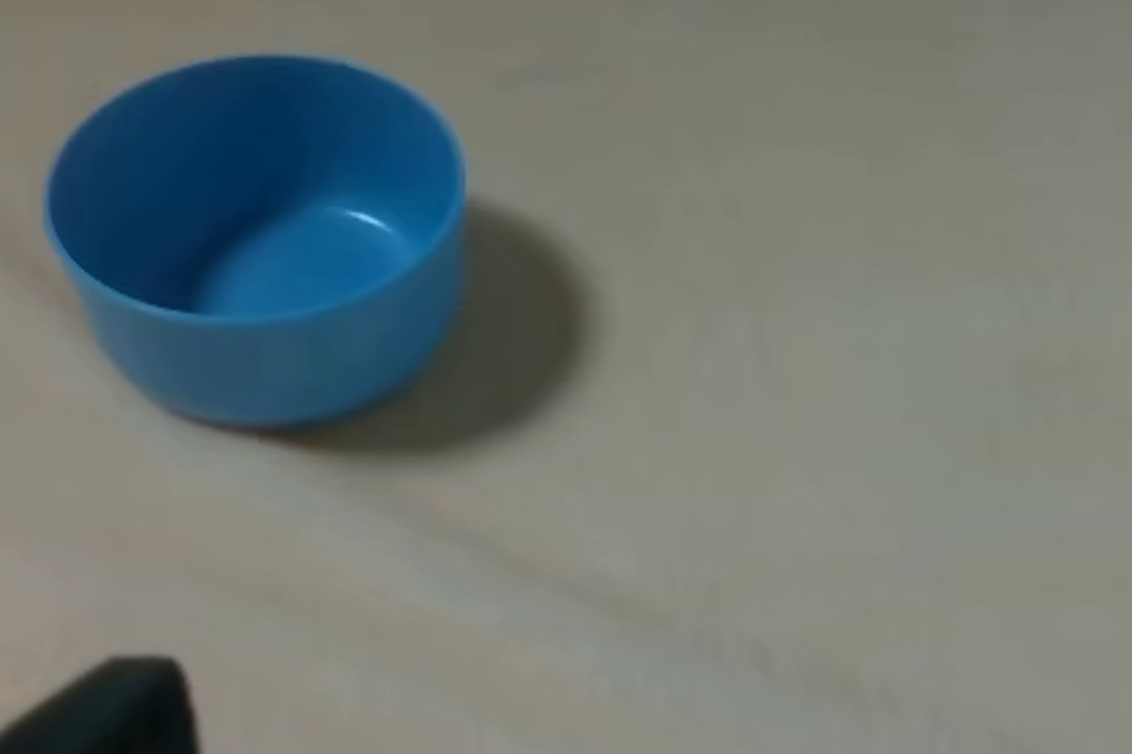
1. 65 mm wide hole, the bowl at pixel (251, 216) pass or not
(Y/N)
N.
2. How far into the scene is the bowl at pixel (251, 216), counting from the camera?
Estimated at 521 mm.
